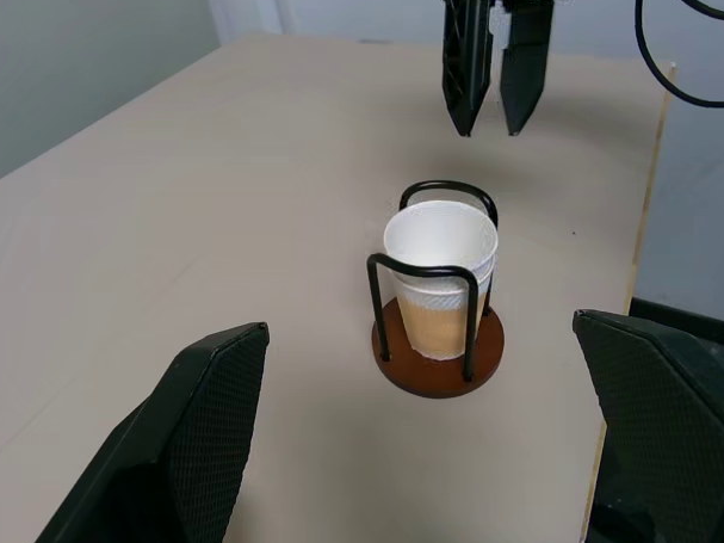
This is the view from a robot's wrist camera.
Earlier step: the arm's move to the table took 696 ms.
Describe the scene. Stacked paper cups sit in a holder with a round brown base and black wire rails on a pale tabletop. Dark gripper fingers frame the view on the left and right, and another pair of black pointed fingers hangs down near the top. A black cable loops at the upper right, and there are plain walls behind the table.
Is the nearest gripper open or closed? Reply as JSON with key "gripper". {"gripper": "open"}
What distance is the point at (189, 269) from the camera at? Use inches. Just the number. 17.9
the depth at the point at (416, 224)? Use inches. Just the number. 12.1
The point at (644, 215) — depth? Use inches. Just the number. 17.1
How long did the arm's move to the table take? The arm's move to the table took 696 ms.
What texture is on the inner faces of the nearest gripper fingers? A fine grid-like texture
